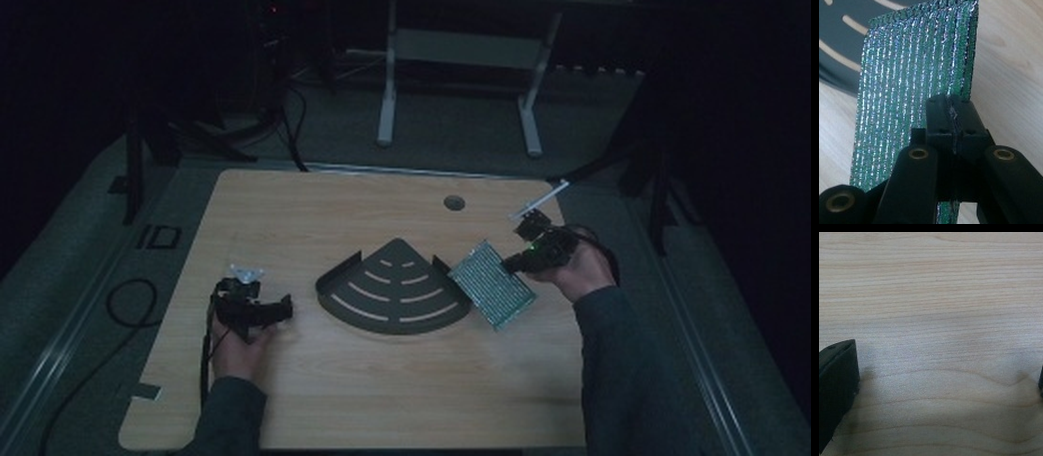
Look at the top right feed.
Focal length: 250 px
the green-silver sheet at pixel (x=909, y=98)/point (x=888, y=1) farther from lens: point (x=888, y=1)
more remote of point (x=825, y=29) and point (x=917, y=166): point (x=825, y=29)
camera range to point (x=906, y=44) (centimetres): 15
